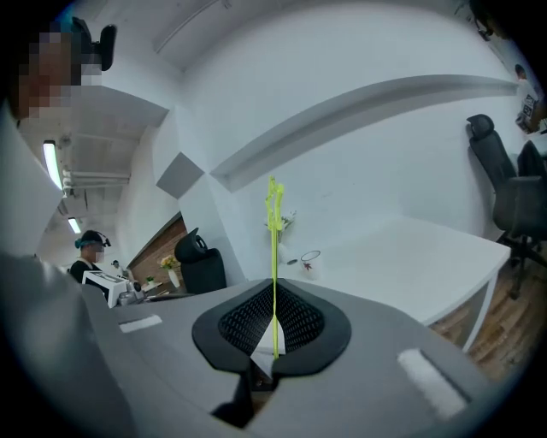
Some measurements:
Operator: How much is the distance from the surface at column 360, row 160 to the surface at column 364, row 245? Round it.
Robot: roughly 46 cm
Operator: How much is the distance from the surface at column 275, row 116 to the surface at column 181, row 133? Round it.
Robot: roughly 62 cm
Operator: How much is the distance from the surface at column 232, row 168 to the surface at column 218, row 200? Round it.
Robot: roughly 26 cm
